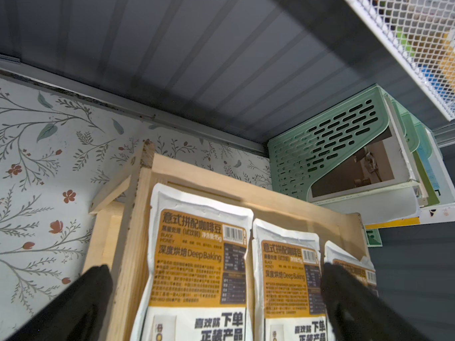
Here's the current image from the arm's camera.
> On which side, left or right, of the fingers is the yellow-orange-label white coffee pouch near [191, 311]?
Left.
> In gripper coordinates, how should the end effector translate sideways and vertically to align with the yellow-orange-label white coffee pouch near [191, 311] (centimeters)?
1.3 centimeters left / 6.3 centimeters down.
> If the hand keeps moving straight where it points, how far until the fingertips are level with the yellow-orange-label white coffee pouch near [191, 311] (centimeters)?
2.2 centimeters.
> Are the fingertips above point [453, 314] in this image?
Yes.
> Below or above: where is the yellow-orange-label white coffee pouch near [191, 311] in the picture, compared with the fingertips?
Below.
